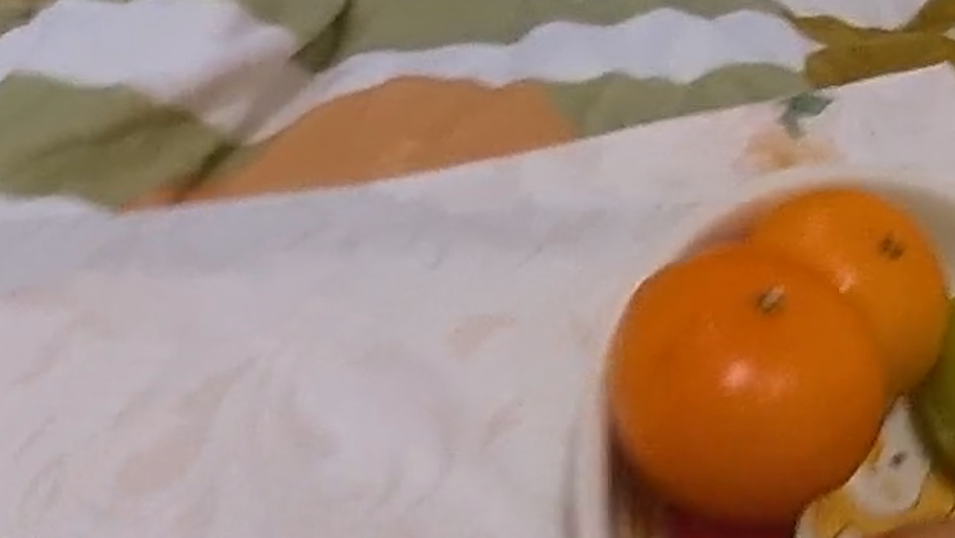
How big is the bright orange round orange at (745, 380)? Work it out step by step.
Actual span: about 5.2 cm
Opposite edges: (645, 481), (835, 291)
Span in the image = sqrt((835 - 645)^2 + (481 - 291)^2) = 269 px
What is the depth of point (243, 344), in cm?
23.2
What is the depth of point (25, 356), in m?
0.221
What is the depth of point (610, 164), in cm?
29.5
